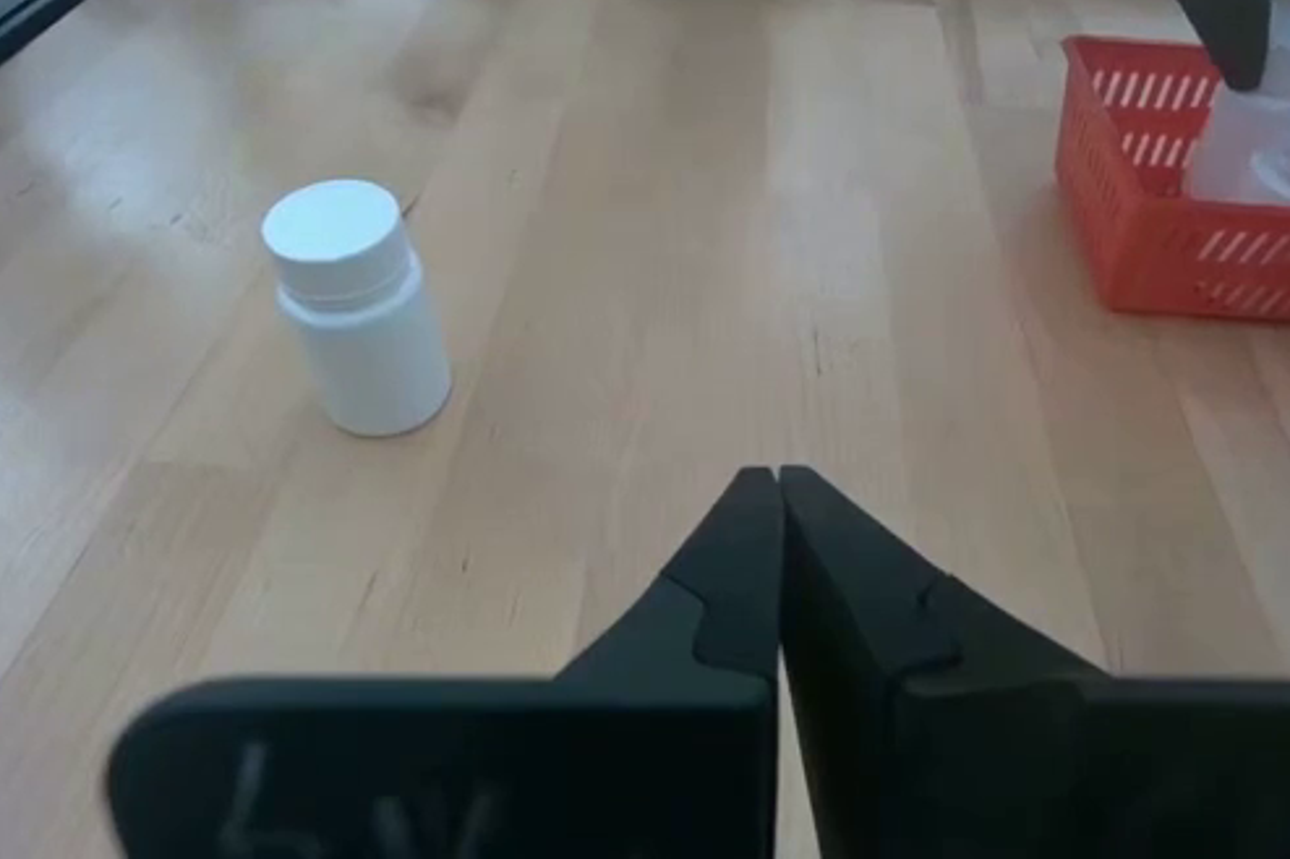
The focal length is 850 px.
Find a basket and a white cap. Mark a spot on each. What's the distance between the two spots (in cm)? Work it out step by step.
Basket: at (1189, 257), depth ≈ 28.7 cm
White cap: at (335, 241), depth ≈ 22.3 cm
Difference in the image plane ≈ 26.3 cm
Depth difference = 28.7 − 22.3 = 6.4 cm
Distance = √(difference in the image plane² + depth difference²) = √(26.3² + 6.4²) = 27.1 cm
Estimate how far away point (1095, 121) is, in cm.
31.1
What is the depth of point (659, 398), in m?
0.28
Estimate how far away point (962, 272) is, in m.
0.33
